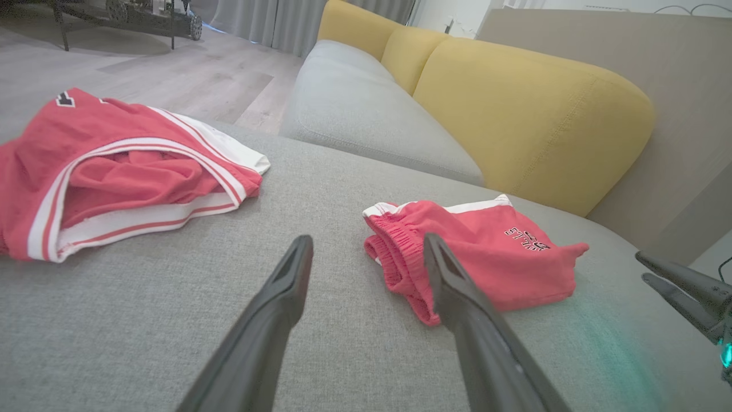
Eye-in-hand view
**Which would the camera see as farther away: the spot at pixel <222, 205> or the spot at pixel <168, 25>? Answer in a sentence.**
The more distant is the spot at pixel <168, 25>.

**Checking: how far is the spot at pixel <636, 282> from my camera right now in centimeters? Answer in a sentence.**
The spot at pixel <636, 282> sits about 42.3 centimeters away.

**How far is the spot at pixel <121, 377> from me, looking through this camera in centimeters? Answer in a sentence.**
It's roughly 14.9 centimeters from the lens.

